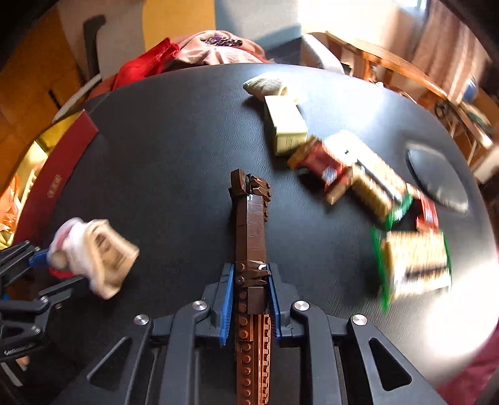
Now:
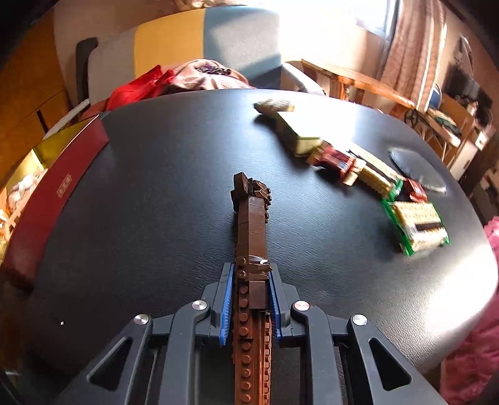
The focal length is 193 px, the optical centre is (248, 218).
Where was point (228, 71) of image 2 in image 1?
[239, 42]
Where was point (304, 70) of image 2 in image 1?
[327, 44]
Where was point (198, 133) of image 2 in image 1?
[178, 123]
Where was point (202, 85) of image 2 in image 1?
[205, 59]
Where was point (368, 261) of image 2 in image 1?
[326, 307]
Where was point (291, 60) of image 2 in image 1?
[314, 32]
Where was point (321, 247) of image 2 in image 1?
hidden
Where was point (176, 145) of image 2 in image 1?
[153, 139]
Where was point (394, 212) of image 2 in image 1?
[382, 251]
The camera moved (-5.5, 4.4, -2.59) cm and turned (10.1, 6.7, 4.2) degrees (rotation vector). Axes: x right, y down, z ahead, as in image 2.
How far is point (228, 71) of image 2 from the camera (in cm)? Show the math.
Same point in image 1: (239, 42)
Lens distortion: too large to triangulate
Depth by eye ≈ 56.8 cm
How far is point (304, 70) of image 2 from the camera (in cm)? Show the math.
Same point in image 1: (327, 44)
Lens distortion: too large to triangulate
Depth by eye ≈ 90.6 cm
